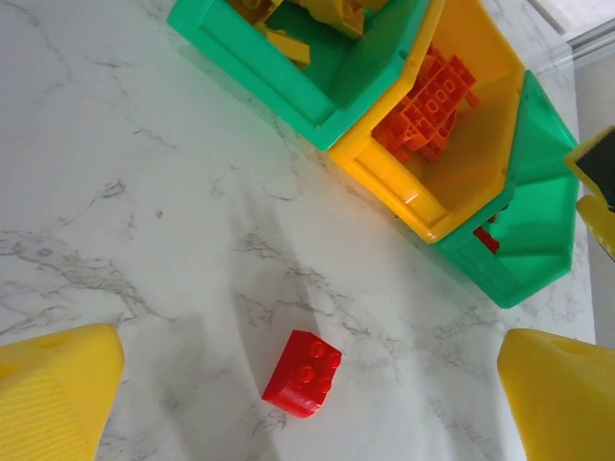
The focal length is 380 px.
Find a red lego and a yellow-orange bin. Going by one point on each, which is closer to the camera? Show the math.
Red lego: pixel (302, 378), depth ≈ 22.4 cm
Yellow-orange bin: pixel (457, 189), depth ≈ 30.0 cm
Comparison: 22.4 < 30.0
Answer: red lego
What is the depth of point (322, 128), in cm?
24.0
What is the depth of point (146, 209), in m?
0.209
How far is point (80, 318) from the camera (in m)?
0.184
